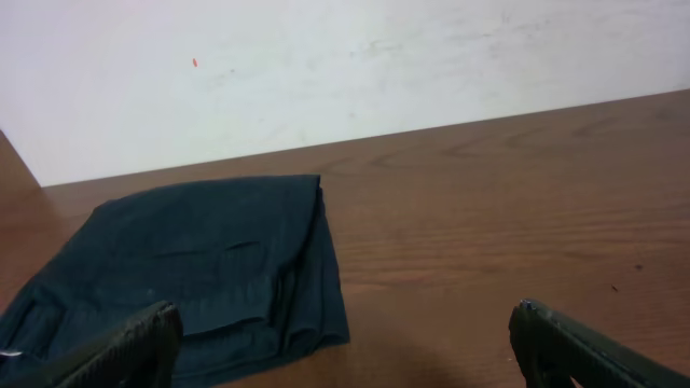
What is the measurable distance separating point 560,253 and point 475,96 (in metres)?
0.336

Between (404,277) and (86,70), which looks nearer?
(404,277)

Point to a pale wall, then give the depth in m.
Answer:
[345, 65], 0.540 m

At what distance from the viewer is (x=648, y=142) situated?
1.528 ft

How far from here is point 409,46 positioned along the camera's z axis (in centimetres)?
53.2

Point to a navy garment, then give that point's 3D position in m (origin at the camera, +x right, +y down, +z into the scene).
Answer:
[184,259], at (-0.144, 0.057, 0.307)

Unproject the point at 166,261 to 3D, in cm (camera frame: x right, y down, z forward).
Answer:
(-16.0, 5.9, 30.7)

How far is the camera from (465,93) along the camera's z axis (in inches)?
22.56

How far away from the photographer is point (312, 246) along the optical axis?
0.336 m

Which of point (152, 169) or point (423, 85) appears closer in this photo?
point (423, 85)

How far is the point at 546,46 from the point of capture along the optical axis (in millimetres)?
542

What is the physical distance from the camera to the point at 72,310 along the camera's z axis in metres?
0.267

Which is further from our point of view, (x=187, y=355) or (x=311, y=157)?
(x=311, y=157)

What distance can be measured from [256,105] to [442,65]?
0.303 metres

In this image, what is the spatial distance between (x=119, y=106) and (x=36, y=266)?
10.42 inches

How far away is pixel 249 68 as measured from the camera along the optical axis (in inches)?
20.99

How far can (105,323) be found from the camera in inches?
10.27

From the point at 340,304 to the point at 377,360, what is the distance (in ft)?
0.175

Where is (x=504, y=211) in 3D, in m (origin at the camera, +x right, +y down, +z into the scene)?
(0.171, 0.019, 0.384)
